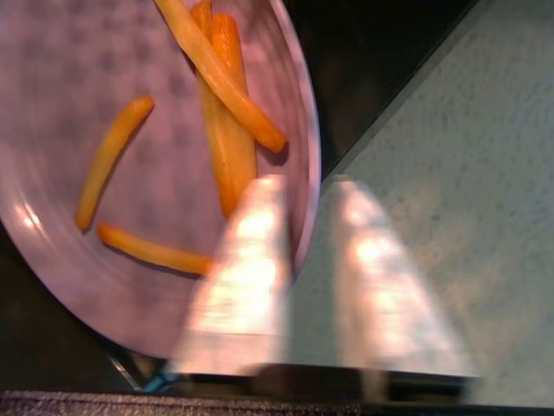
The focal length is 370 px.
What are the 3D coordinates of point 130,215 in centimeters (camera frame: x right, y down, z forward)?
(-7.0, 0.3, 17.6)

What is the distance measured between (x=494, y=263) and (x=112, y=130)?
187 millimetres

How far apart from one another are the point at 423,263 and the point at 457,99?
0.079 meters

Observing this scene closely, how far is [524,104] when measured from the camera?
0.151 meters

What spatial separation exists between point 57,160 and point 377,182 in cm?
15.8

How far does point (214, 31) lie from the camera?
0.132 m

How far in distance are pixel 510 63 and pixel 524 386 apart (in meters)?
0.152

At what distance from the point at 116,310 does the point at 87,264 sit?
0.028 meters

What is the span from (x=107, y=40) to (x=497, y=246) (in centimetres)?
19.7

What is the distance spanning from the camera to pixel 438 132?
0.167 meters

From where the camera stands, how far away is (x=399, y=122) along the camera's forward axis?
17.3 cm

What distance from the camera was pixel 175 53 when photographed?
0.151 meters

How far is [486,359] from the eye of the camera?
0.187 metres

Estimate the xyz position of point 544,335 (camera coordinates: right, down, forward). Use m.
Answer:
(0.124, 0.059, 0.172)

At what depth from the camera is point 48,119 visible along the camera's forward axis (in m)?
0.176

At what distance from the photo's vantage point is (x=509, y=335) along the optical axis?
17.9cm

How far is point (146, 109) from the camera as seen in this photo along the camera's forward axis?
16.3cm

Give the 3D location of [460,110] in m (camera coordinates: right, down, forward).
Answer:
(0.079, -0.042, 0.161)
